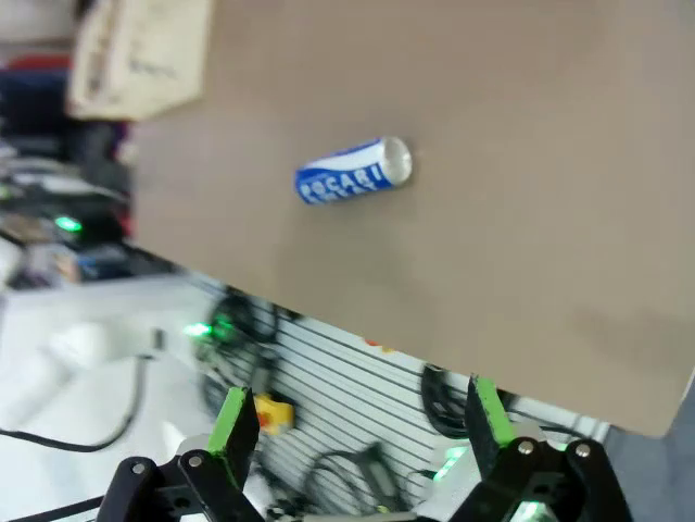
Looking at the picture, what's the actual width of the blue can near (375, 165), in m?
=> Approximately 0.049m.
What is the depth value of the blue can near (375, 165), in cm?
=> Approximately 38.3cm.
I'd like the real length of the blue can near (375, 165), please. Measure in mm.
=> Approximately 136mm.
